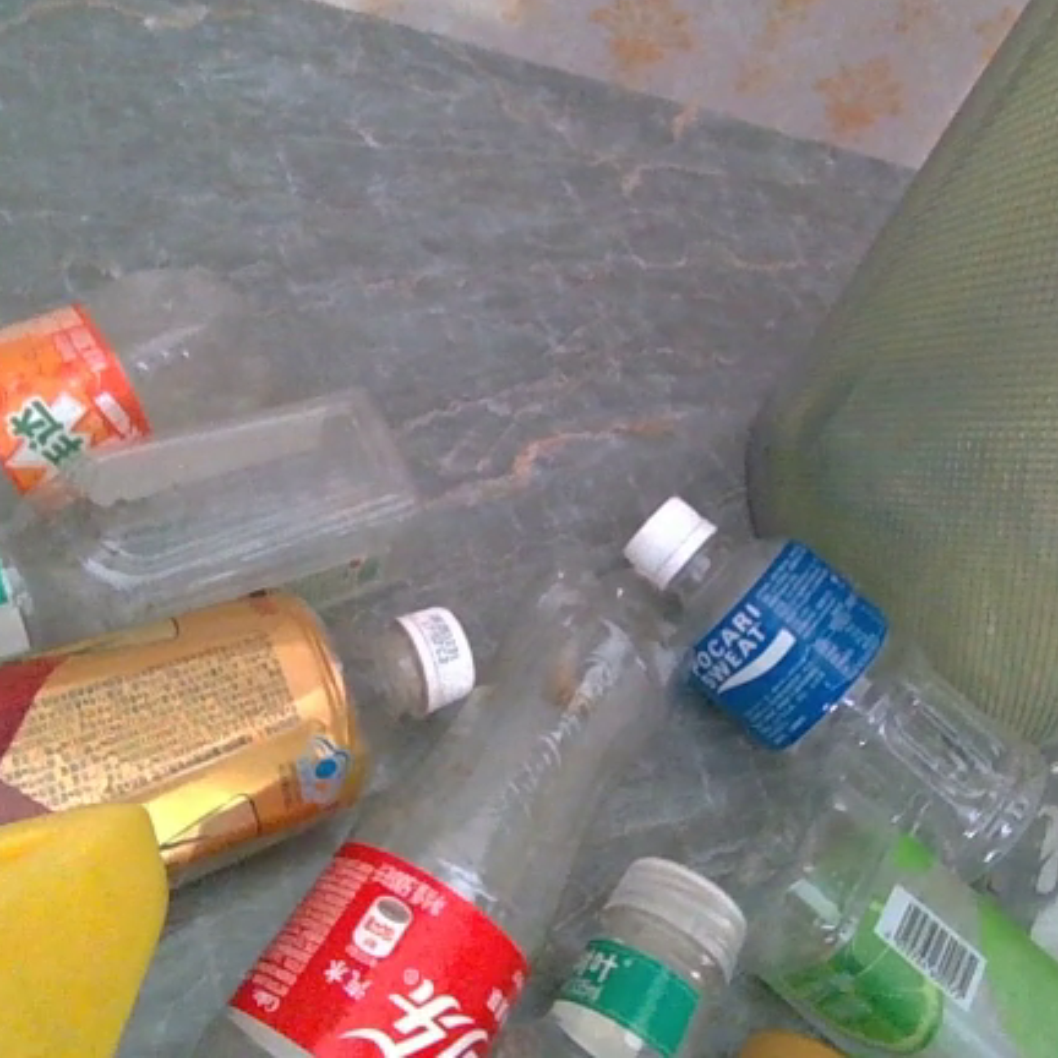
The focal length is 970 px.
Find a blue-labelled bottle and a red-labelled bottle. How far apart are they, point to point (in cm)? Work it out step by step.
Blue-labelled bottle: at (782, 645), depth ~ 31.7 cm
Red-labelled bottle: at (390, 961), depth ~ 22.6 cm
Offset in the image plane ~ 12.3 cm
Depth offset = 31.7 - 22.6 = 9.1 cm
Total distance = sqrt(offset in the image plane**2 + depth offset**2) = sqrt(12.3**2 + 9.1**2) = 15.3 cm
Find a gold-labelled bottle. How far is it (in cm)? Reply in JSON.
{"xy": [167, 718], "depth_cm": 23.5}
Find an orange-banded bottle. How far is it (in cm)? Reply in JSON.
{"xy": [55, 397], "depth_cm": 28.2}
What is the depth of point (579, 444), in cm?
40.8
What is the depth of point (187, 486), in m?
0.278
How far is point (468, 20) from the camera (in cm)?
52.6
